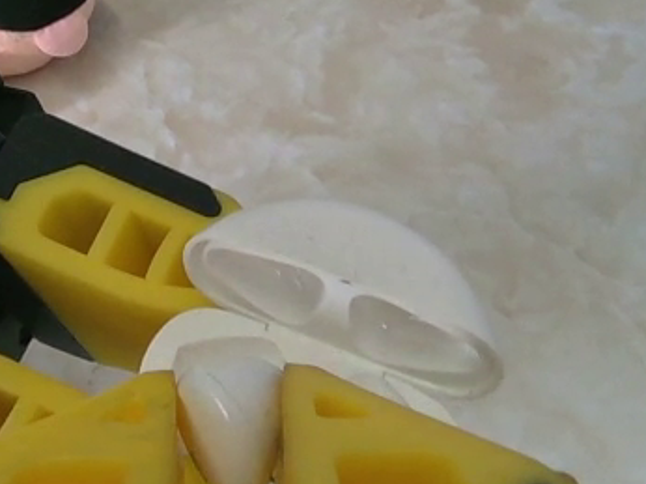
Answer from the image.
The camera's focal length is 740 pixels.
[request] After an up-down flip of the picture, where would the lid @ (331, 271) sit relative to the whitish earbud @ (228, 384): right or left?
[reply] right
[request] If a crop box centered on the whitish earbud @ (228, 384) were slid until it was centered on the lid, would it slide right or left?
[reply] right
